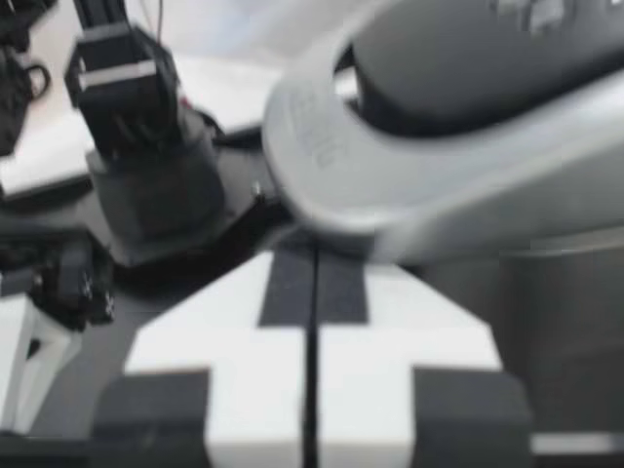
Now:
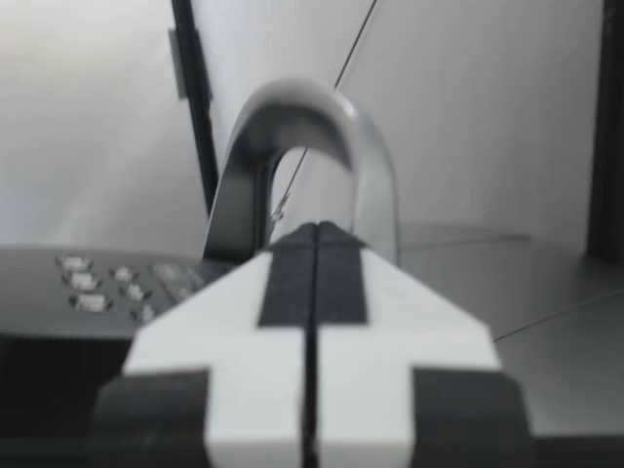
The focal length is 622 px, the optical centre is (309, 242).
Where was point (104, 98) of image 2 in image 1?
out of view
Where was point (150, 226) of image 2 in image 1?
out of view
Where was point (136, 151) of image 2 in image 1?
out of view
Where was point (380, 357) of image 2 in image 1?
moved
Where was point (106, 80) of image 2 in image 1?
out of view
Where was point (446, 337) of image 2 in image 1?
on the gripper
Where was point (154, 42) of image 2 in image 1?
out of view
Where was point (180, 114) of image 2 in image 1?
out of view
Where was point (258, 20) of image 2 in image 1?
out of view
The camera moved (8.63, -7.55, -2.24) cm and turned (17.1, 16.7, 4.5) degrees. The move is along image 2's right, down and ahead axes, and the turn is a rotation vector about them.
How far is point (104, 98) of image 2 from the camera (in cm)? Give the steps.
Match in image 1: out of view, so can't triangulate
Depth by eye ~ 83.7 cm
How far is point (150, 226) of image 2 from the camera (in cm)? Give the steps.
Match in image 1: out of view, so can't triangulate
Depth by eye ~ 88.8 cm
